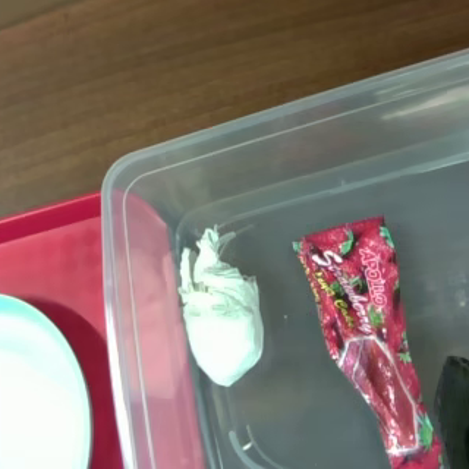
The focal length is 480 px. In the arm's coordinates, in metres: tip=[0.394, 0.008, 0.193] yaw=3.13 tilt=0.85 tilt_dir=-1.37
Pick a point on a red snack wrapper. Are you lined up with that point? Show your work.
Red snack wrapper: pixel (345, 254)
Where the gripper would land, going straight down: (288, 394)
Offset right in the picture ≈ 0.039 m
Offset up in the picture ≈ 0.077 m
Picture right, in the arm's axes = (cos(yaw), sin(yaw)) = (cos(3.13), sin(3.13)) = (-1.000, 0.012)
Picture up, in the arm's axes = (-sin(yaw), cos(yaw)) = (-0.012, -1.000)
Move = offset right × picture right + offset up × picture up = 0.039 × (-1.000, 0.012) + 0.077 × (-0.012, -1.000) = (-0.040, -0.077) m
Target = tip + move = (0.394, 0.008) + (-0.040, -0.077) = (0.354, -0.069) m
Length of the move = √((-0.040)² + (-0.077)²) = 0.087 m
Lined up (within 0.02 m)? 0.087 ≥ 0.02, so no
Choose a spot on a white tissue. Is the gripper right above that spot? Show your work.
White tissue: pixel (217, 292)
Where the gripper would land, going straight down: (288, 394)
Offset right in the picture ≈ -0.035 m
Offset up in the picture ≈ 0.055 m
Picture right, in the arm's axes = (cos(yaw), sin(yaw)) = (cos(3.13), sin(3.13)) = (-1.000, 0.012)
Picture up, in the arm's axes = (-sin(yaw), cos(yaw)) = (-0.012, -1.000)
Move = offset right × picture right + offset up × picture up = -0.035 × (-1.000, 0.012) + 0.055 × (-0.012, -1.000) = (0.034, -0.055) m
Target = tip + move = (0.394, 0.008) + (0.034, -0.055) = (0.428, -0.047) m
Length of the move = √(0.034² + (-0.055)²) = 0.065 m
Lined up (within 0.02 m)? 0.065 ≥ 0.02, so no
